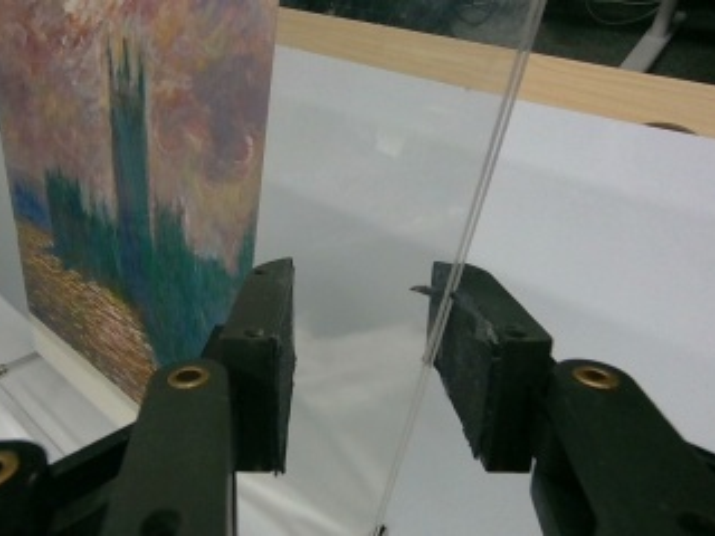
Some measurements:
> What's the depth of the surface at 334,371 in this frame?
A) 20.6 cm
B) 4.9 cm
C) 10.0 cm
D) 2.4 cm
C)
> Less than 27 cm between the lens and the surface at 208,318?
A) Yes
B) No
A)
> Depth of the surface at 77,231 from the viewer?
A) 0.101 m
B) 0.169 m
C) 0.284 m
B)
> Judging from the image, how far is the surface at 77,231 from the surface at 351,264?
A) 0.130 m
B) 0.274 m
A)
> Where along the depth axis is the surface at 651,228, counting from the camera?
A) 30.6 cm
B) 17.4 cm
A)
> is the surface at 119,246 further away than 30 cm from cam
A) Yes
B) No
B)
